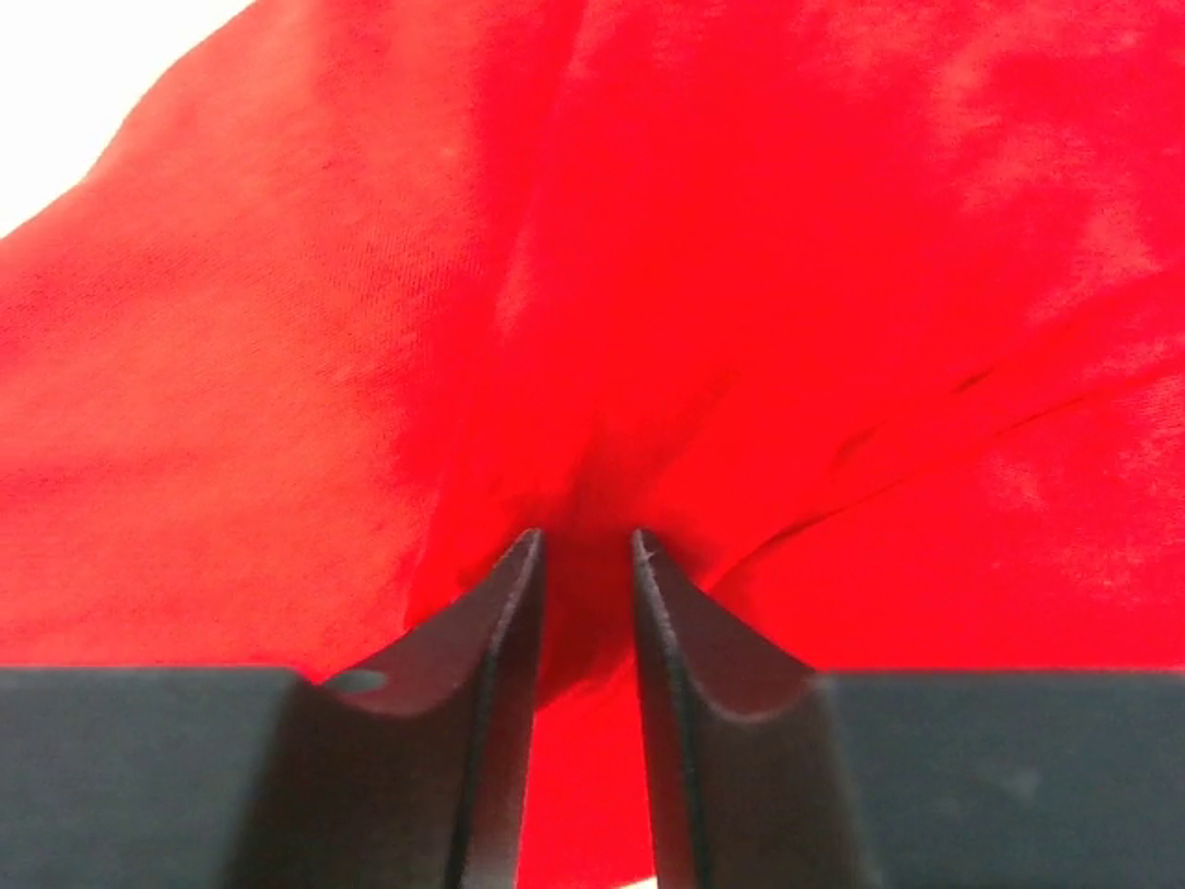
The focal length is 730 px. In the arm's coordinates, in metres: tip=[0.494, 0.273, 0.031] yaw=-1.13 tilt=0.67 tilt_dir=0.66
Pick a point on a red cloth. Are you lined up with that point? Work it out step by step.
Red cloth: at (800, 287)
Going straight down, the gripper lands at: (586, 546)
Gap right in the image ≈ 0.040 m
Gap up in the image ≈ 0.052 m
Image right, in the arm's axes = (cos(yaw), sin(yaw)) = (cos(-1.13), sin(-1.13)) = (0.427, -0.904)
Image up, in the arm's axes = (-sin(yaw), cos(yaw)) = (0.904, 0.427)
Move = gap right * image right + gap up * image up = 0.040 * (0.427, -0.904) + 0.052 * (0.904, 0.427) = (0.064, -0.014) m
Target = tip + move = (0.494, 0.273) + (0.064, -0.014) = (0.558, 0.259) m
Length of the move = sqrt(0.064^2 + (-0.014)^2) = 0.066 m
Lined up (within 0.02 m)? 0.066 >= 0.02, so no
